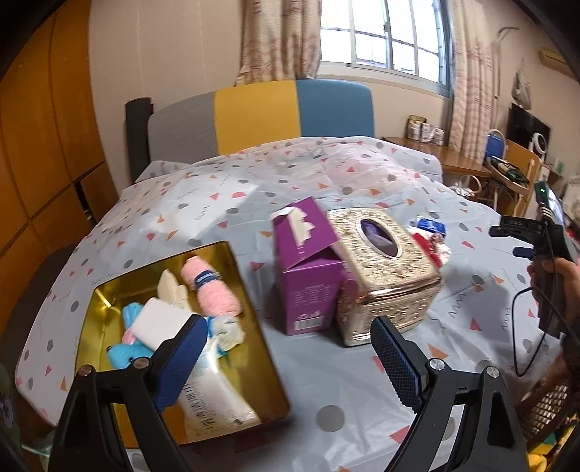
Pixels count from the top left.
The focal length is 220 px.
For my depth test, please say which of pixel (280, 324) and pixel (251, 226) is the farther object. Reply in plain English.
When pixel (280, 324) and pixel (251, 226) are compared by camera distance, the farther is pixel (251, 226).
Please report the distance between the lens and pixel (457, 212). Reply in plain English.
Judging by eye, pixel (457, 212) is 511 mm from the camera.
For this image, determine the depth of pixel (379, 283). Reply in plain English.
Pixel (379, 283) is at a depth of 210 mm.
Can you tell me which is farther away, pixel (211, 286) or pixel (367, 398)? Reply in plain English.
Depth comparison of pixel (211, 286) and pixel (367, 398): the farther is pixel (211, 286).
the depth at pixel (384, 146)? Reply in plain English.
From the lens, pixel (384, 146) is about 787 mm away.
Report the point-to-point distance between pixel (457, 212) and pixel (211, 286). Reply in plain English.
From pixel (457, 212) to pixel (211, 286) it is 666 mm.
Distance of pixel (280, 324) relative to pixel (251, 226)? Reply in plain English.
The distance separating pixel (251, 226) and pixel (280, 324) is roughly 256 mm.
